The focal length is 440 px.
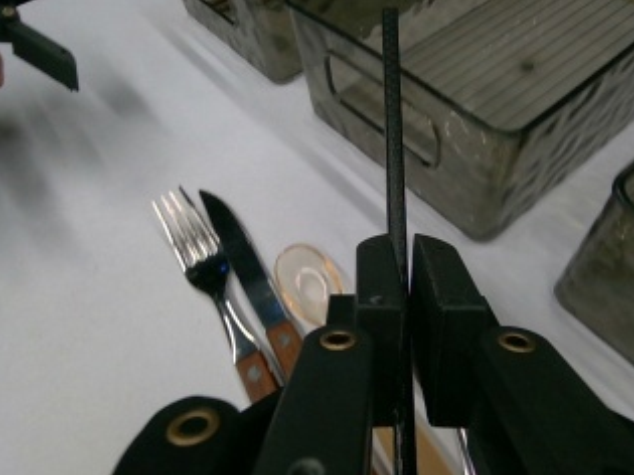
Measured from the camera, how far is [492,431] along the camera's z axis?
62 mm

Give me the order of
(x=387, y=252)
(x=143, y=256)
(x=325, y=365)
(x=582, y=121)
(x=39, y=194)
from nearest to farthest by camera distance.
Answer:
1. (x=325, y=365)
2. (x=387, y=252)
3. (x=582, y=121)
4. (x=143, y=256)
5. (x=39, y=194)

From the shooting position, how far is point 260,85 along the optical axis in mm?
320

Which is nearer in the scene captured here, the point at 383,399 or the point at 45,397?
the point at 383,399

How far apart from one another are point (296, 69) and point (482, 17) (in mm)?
146

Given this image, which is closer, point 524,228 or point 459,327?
point 459,327

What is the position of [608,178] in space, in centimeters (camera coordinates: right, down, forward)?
(15.8, -3.2, 22.2)

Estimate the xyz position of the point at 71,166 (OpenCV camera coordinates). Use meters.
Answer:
(-0.164, -0.048, 0.309)

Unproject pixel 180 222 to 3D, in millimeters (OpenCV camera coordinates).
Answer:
(-78, -9, 261)

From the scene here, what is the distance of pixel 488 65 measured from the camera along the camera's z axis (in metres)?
0.288

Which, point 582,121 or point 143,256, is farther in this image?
point 143,256

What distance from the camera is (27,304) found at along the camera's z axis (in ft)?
0.822

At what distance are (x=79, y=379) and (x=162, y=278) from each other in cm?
6.0

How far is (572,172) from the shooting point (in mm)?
228

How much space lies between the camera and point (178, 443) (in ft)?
0.178

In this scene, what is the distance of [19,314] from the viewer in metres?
0.248

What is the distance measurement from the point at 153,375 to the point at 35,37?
0.210m

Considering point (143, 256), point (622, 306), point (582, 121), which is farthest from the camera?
point (143, 256)

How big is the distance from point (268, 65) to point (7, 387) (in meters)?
0.238

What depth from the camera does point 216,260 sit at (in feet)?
0.780

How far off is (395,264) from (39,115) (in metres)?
0.356

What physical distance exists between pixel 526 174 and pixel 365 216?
8.6cm

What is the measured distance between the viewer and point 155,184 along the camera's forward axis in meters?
0.283
